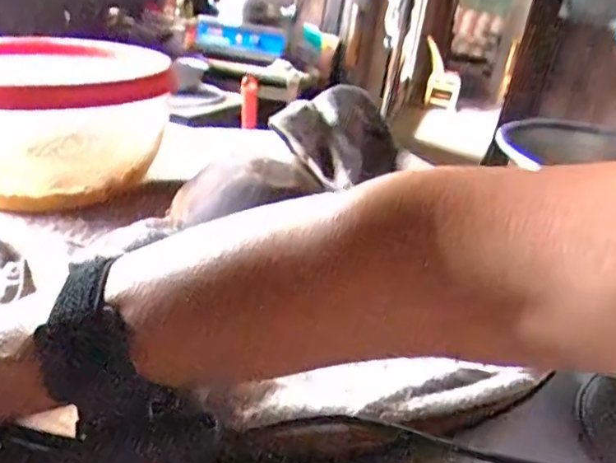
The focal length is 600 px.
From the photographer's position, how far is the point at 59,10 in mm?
2210

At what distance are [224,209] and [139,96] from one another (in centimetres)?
16.6

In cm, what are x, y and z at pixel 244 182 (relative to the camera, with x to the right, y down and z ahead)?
(-4.5, -3.4, 41.9)

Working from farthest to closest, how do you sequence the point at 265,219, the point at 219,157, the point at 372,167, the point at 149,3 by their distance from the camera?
the point at 149,3
the point at 219,157
the point at 372,167
the point at 265,219

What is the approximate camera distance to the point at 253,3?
2683mm

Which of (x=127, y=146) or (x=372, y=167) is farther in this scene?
(x=372, y=167)

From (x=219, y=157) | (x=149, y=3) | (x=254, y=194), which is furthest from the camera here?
(x=149, y=3)

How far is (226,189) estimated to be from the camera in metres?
0.416

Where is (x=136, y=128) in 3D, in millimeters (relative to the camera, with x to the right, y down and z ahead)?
(-148, -89, 515)

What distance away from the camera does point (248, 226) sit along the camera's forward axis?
262mm

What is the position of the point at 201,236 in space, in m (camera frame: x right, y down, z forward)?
(-0.047, 0.002, 0.264)

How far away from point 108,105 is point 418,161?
34.8cm

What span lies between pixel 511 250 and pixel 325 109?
1.533ft

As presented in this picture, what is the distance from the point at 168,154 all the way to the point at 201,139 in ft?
0.238

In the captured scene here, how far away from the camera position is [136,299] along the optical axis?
0.230 meters

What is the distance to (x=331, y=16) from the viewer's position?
8.232ft

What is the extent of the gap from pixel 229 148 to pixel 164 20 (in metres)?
1.911

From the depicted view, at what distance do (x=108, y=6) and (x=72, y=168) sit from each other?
2.196m

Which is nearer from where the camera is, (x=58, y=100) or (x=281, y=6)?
(x=58, y=100)

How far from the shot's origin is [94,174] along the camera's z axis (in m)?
0.496

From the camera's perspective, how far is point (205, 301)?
233 mm

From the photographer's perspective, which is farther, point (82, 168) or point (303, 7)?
point (303, 7)

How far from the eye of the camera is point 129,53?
58.1 cm
